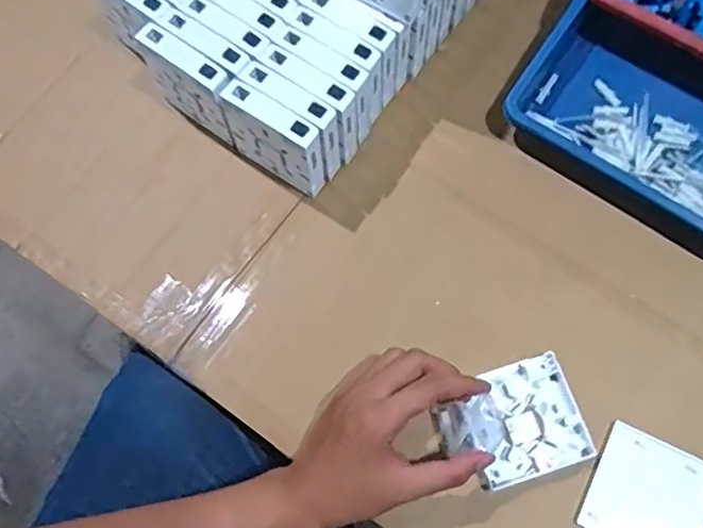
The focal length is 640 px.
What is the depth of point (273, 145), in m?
0.530
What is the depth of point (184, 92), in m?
0.550
